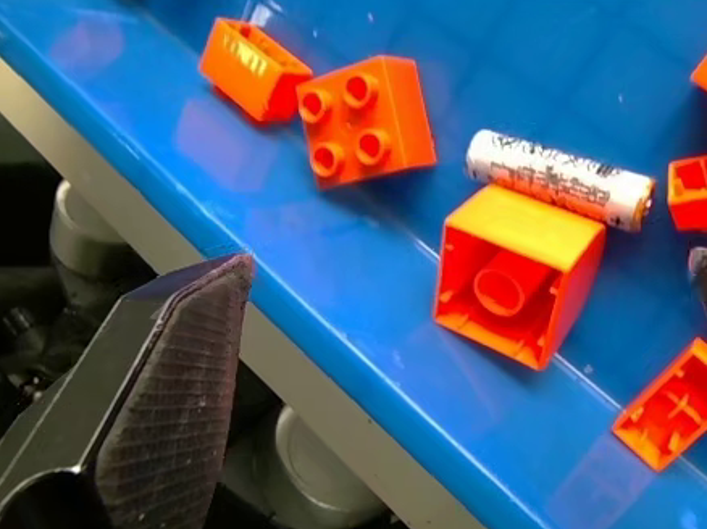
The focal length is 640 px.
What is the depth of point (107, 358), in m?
0.068
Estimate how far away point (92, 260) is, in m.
0.393
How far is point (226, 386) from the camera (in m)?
0.089
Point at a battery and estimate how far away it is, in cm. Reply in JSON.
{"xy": [596, 191], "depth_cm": 15.6}
